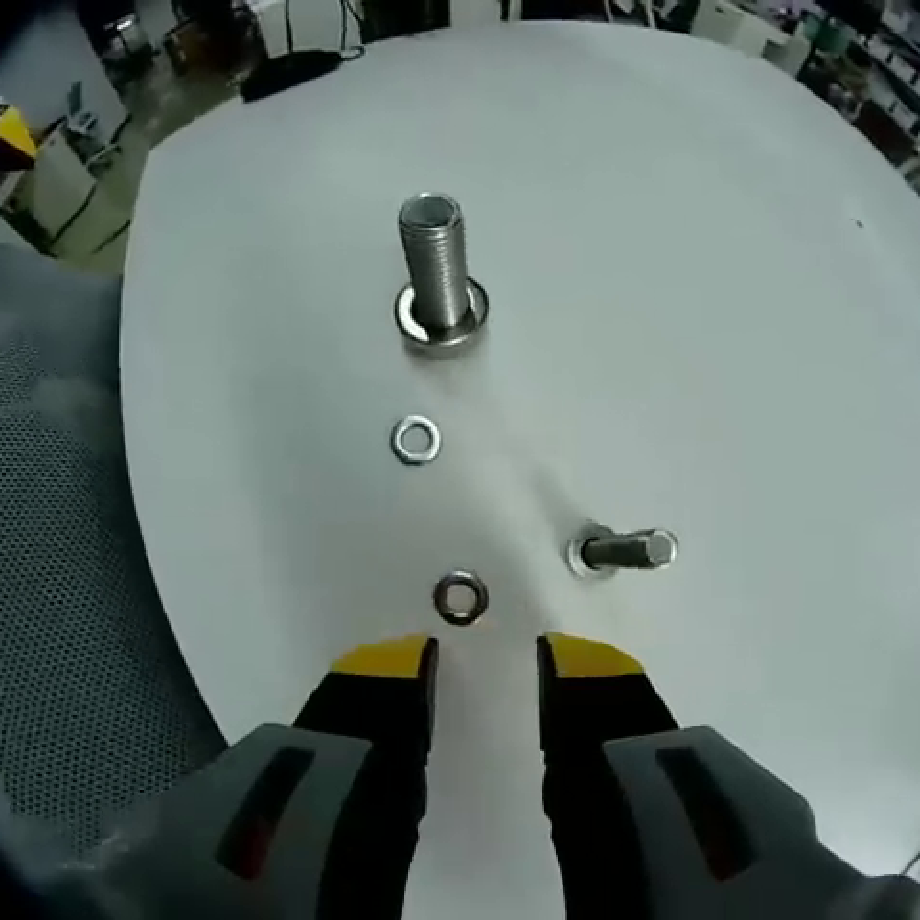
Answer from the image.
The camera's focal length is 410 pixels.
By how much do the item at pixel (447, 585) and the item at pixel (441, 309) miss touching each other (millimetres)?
around 78 mm

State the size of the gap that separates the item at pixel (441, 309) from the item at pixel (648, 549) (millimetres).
around 81 mm

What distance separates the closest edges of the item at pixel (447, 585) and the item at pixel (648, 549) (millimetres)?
around 35 mm

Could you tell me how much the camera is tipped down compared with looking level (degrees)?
around 76°

